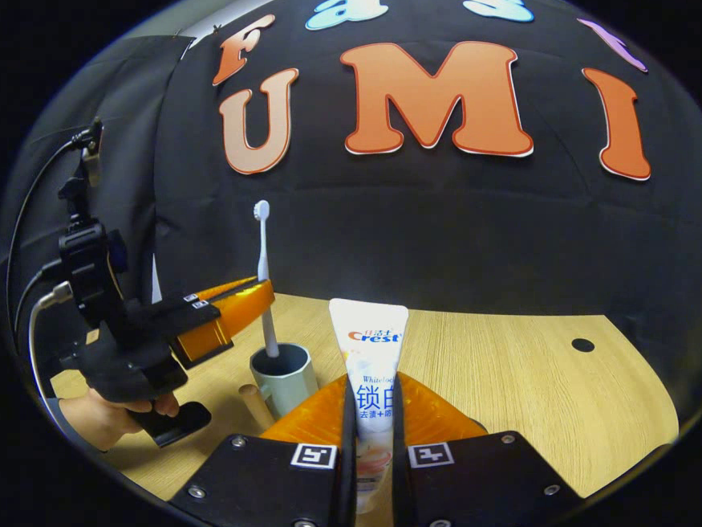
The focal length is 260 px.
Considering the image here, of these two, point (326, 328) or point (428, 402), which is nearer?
point (428, 402)

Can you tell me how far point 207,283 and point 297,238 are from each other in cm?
39.2

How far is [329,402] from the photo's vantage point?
10.7cm

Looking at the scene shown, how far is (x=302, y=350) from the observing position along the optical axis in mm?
314

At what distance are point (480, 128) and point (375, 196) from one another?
25.6 centimetres

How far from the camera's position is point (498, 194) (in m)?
0.389

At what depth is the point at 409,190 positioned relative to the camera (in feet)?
1.504

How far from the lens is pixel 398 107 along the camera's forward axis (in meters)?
0.384

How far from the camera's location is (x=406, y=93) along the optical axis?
0.364m

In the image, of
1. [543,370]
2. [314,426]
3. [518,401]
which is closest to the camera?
[314,426]

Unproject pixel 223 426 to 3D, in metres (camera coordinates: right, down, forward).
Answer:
(-0.200, 0.275, 0.275)

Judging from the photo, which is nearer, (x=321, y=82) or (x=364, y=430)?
(x=364, y=430)

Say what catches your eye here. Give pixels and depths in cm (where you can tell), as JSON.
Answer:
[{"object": "toothbrush", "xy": [263, 268]}, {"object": "toothpaste tube", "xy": [368, 348], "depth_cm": 13.3}, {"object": "wooden table", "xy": [534, 387], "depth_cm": 27.8}, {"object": "pale blue cup", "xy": [286, 376], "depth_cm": 26.9}, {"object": "wooden handle", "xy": [252, 404], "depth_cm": 23.6}]

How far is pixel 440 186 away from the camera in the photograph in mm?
431

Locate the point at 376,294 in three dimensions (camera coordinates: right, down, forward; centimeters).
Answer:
(6.1, 8.3, 60.0)

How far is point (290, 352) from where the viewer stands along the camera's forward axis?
12.80 inches

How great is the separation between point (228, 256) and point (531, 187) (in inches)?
32.15

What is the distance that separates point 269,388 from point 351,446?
242mm
